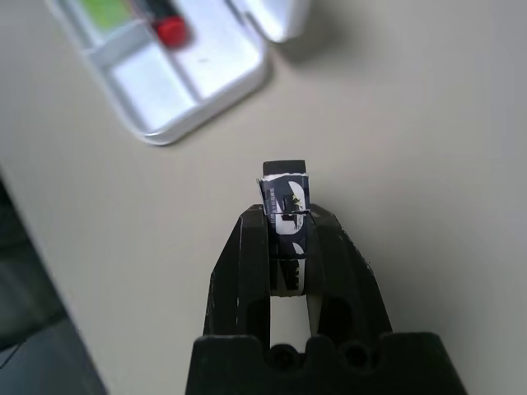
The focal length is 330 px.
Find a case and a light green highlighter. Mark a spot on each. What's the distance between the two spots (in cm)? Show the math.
Case: pixel (163, 90), depth ≈ 18.5 cm
Light green highlighter: pixel (109, 14), depth ≈ 17.9 cm
Gap in the image plane ≈ 5.0 cm
Depth gap = 18.5 − 17.9 = 0.6 cm
Distance = √(gap in the image plane² + depth gap²) = √(5.0² + 0.6²) = 5.0 cm
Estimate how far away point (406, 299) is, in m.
0.17
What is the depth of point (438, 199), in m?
0.17
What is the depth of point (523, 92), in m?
0.17
